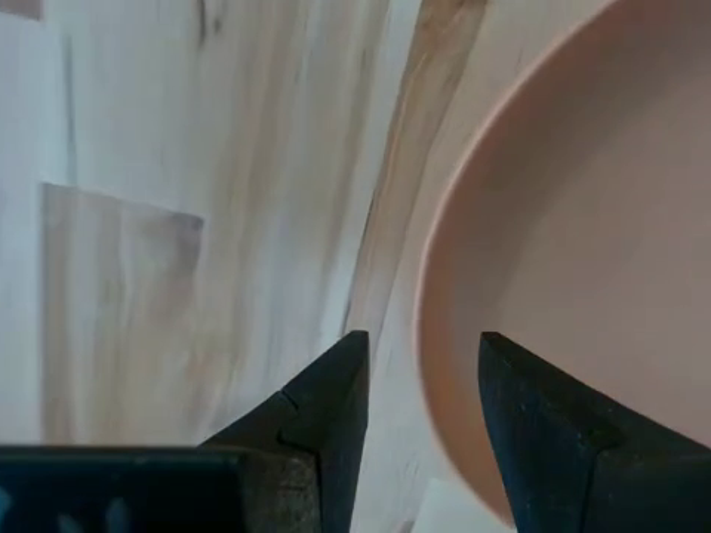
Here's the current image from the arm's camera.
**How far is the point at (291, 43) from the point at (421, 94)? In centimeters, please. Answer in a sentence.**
The point at (421, 94) lies at a distance from the point at (291, 43) of about 3.7 cm.

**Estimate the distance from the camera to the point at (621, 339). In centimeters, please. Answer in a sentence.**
The camera sees the point at (621, 339) at a depth of 15.4 cm.

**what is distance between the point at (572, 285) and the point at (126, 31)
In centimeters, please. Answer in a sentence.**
The point at (572, 285) and the point at (126, 31) sit about 14.5 cm from each other.

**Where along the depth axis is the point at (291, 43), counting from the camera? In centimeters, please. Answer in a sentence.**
Along the camera's viewing axis, the point at (291, 43) is 12.6 cm out.

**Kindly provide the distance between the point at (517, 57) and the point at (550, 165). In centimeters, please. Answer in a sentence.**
The actual distance between the point at (517, 57) and the point at (550, 165) is close to 3.1 cm.

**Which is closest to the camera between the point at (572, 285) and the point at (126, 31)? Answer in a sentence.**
Between the point at (572, 285) and the point at (126, 31), the lens is nearest to the point at (126, 31).

